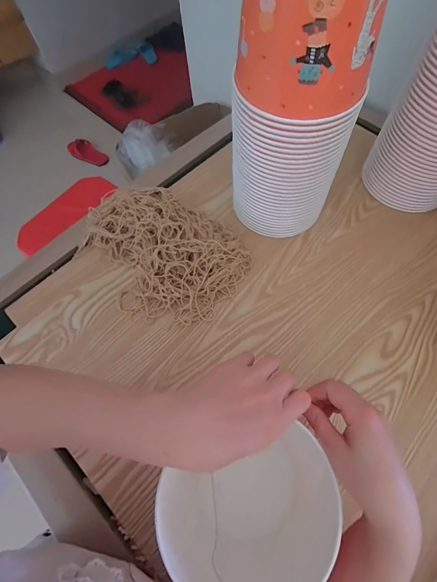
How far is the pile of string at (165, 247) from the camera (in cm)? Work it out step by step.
Endpoints: (90, 209), (224, 297)
Physical size: about 26.4 cm
Apparent size = sqrt((224 - 90)^2 + (297 - 209)^2) = 160 px
Focal length: about 300 px
Depth = focal length * physical size / apparent size = 300 * 26.4 / 160 = 49.5 cm
